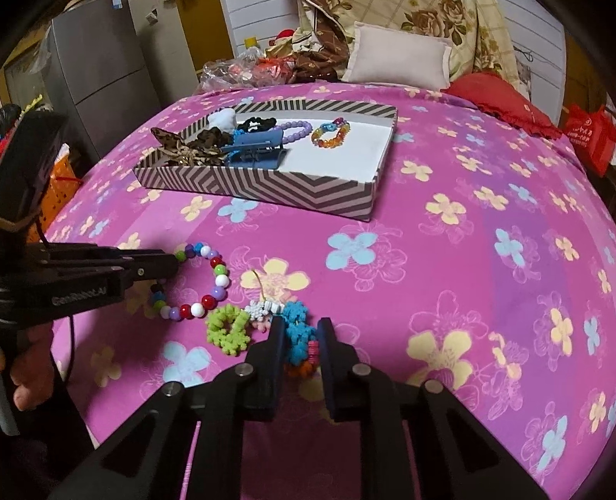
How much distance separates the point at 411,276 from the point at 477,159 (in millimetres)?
238

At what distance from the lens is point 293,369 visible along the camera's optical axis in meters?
0.112

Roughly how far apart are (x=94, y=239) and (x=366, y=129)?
422mm

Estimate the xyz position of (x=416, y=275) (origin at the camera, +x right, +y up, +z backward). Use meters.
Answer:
(0.073, -0.016, -0.147)

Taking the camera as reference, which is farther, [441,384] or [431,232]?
[431,232]

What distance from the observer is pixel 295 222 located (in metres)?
0.193

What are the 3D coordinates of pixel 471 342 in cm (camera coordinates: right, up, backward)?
(10.0, -5.4, -11.0)

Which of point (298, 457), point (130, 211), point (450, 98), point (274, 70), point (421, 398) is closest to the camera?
point (421, 398)

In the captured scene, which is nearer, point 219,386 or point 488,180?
point 219,386

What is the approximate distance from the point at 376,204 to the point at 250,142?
6.73 inches

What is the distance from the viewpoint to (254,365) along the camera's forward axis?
0.077 m

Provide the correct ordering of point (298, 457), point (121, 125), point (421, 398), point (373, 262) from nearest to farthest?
point (421, 398) < point (298, 457) < point (373, 262) < point (121, 125)

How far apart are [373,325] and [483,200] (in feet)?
0.594

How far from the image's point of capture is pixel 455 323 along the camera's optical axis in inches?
4.74

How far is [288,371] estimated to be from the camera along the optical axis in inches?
4.47

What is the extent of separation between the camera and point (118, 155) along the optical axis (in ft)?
1.646

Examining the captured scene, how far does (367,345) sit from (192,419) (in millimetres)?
97

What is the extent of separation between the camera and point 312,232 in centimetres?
18.2

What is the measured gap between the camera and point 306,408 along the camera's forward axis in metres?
0.102

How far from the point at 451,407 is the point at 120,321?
0.729 feet

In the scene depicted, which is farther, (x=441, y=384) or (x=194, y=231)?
(x=194, y=231)

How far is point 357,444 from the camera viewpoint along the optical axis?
0.086 meters

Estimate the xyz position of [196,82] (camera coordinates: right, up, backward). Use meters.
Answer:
(-0.737, 1.160, -1.183)
